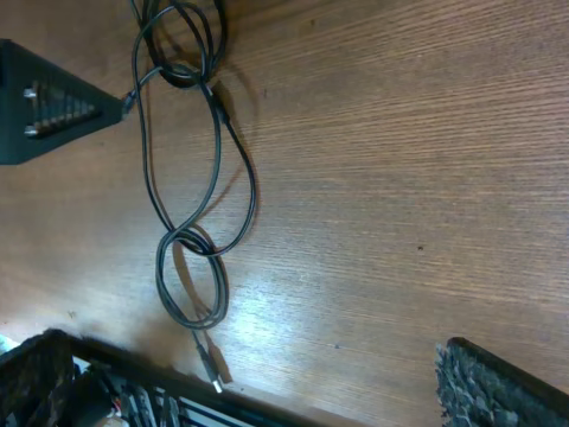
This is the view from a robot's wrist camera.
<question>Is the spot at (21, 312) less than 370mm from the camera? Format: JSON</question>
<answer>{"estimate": false}</answer>
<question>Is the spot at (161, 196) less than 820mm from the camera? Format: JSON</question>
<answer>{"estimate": true}</answer>
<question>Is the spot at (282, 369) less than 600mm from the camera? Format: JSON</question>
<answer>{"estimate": true}</answer>
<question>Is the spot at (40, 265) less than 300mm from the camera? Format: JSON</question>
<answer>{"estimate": false}</answer>
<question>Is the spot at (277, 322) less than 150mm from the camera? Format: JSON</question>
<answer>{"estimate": false}</answer>
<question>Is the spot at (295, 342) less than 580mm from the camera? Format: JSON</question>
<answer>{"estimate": true}</answer>
